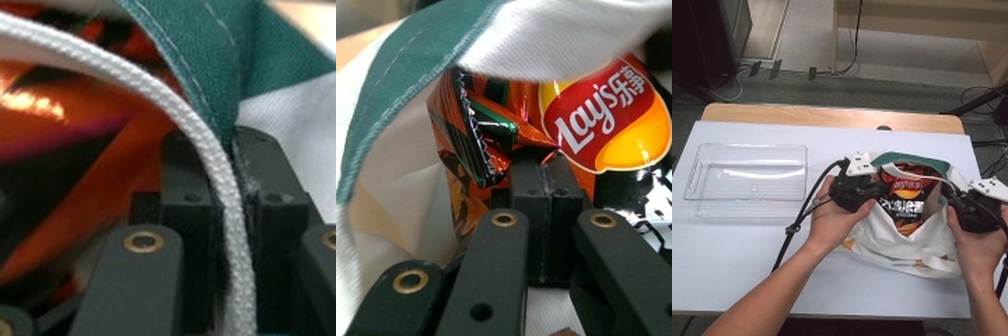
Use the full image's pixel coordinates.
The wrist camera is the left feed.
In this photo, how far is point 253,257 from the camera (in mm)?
82

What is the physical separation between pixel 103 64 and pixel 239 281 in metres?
0.048

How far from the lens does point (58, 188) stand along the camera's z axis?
0.109 meters

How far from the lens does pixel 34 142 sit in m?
0.107

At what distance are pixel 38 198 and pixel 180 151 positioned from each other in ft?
0.111

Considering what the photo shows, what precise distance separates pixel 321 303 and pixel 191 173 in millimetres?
36

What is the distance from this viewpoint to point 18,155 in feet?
0.350

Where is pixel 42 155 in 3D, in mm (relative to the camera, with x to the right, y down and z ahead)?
(-27, -3, 107)

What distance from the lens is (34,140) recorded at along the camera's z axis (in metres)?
0.107

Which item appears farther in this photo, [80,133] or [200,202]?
[80,133]

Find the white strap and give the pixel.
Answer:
[52, 54]

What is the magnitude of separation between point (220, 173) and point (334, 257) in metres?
0.028

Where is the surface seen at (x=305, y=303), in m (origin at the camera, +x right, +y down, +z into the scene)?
(0.021, 0.020, 0.071)

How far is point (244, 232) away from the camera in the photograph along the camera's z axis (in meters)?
0.083

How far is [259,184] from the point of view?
85 mm

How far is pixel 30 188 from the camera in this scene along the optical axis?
107mm

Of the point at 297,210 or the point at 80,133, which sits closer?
the point at 297,210

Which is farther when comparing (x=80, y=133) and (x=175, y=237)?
(x=80, y=133)
